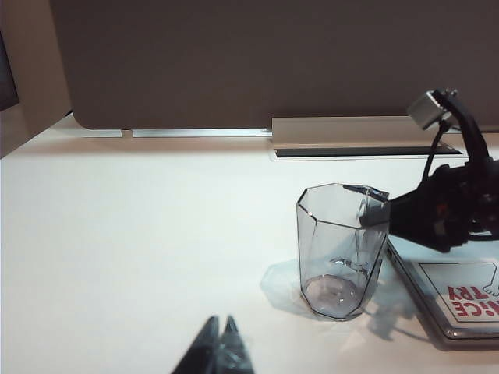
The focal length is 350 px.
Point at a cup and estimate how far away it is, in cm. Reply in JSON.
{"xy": [344, 218], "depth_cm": 33.2}
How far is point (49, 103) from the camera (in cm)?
228.7
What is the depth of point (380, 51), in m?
0.716
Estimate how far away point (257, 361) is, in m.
0.278
